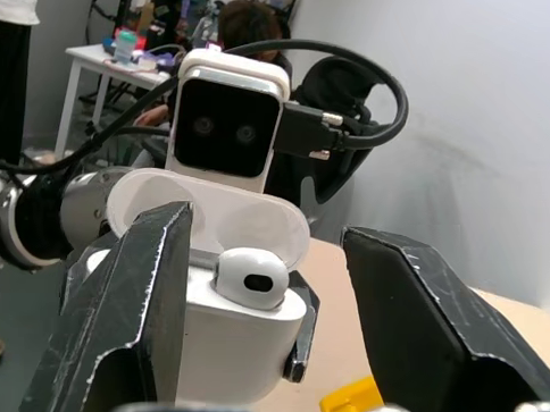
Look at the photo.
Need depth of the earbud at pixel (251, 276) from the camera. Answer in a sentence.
From the lens, the earbud at pixel (251, 276) is about 10.9 centimetres away.
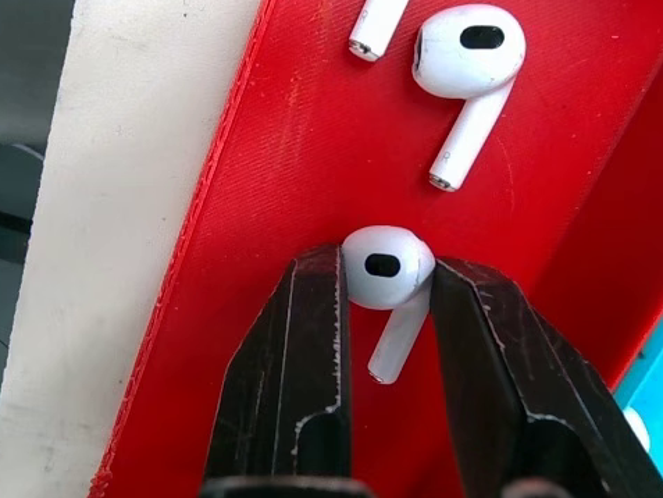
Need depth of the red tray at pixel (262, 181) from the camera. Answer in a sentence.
From the lens, the red tray at pixel (262, 181) is about 9.9 centimetres away.
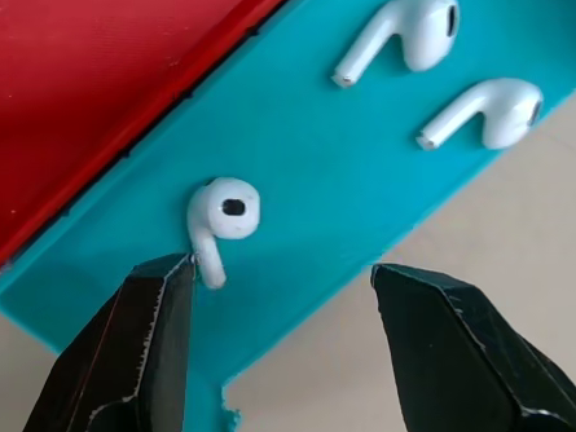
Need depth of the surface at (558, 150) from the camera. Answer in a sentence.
From the lens, the surface at (558, 150) is about 14.4 centimetres away.
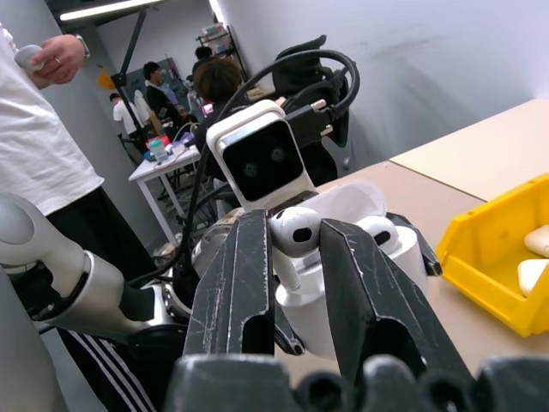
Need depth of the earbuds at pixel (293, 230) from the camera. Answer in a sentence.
From the lens, the earbuds at pixel (293, 230) is about 9.5 centimetres away.
